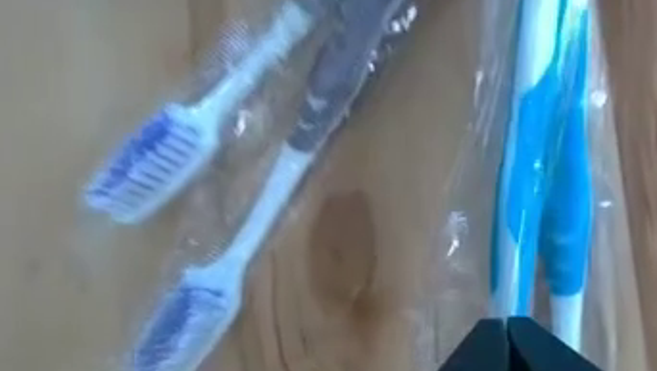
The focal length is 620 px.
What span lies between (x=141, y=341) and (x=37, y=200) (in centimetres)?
4.6

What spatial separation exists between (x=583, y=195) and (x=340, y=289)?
5.8 centimetres

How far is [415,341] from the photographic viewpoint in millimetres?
137

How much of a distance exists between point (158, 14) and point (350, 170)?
0.064 m

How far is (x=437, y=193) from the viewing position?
0.139 meters

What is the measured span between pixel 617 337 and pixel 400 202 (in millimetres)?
56

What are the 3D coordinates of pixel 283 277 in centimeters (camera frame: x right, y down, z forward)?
(-1.0, 2.2, 14.9)

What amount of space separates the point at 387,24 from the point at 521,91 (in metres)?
0.034

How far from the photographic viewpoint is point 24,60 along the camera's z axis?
18.0 cm

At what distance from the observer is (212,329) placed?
0.153 m

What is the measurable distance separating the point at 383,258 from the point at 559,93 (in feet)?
0.176

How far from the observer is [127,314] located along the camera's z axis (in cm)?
16.2

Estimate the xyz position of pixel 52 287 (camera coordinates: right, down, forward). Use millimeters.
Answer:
(-68, 26, 170)

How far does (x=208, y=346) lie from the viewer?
0.504 feet

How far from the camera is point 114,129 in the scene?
169mm

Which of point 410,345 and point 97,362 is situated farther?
point 97,362

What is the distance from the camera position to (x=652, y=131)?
0.124m

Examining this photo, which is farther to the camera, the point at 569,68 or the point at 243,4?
the point at 243,4

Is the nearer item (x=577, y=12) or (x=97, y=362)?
(x=577, y=12)

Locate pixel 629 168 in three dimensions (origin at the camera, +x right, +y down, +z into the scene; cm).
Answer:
(6.4, -0.4, 12.5)

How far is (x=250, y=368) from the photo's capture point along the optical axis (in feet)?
0.490
